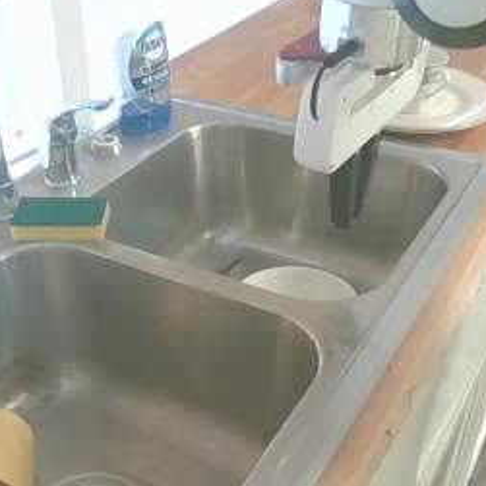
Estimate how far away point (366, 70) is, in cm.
63.3
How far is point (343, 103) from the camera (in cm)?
61.1
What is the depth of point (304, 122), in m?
0.62
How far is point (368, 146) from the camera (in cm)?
72.7
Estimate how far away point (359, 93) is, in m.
0.64
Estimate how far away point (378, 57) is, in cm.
62.5
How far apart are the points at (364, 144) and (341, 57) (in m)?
0.14
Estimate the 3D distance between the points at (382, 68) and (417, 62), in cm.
10.4
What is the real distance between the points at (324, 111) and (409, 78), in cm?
16.6
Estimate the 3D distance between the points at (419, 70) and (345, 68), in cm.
14.8
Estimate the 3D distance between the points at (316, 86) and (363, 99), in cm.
7.5
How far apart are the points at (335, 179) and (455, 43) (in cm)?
20.9
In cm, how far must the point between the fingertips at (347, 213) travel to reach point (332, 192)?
4.6
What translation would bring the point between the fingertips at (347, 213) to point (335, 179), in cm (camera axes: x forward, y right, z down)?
-5.0, -2.1, -3.0
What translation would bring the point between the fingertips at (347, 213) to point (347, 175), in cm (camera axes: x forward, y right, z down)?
-6.1, -1.2, -3.2
